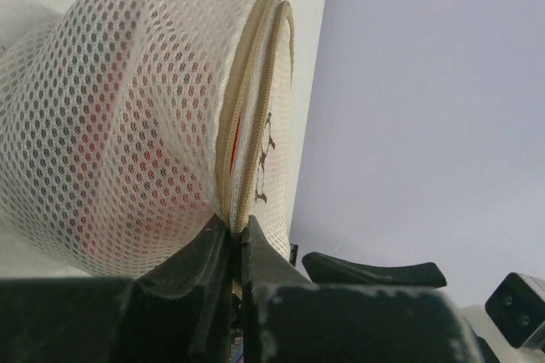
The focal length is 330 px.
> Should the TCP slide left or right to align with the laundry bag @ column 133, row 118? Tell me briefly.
The laundry bag lies to the gripper's left.
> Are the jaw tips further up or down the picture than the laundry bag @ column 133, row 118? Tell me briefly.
The jaw tips are further down in the picture.
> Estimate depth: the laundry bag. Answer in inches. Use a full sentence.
The camera sees the laundry bag at a depth of 5.1 inches.
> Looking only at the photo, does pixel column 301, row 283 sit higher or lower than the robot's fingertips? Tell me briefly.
Pixel column 301, row 283 is lower in the photo.
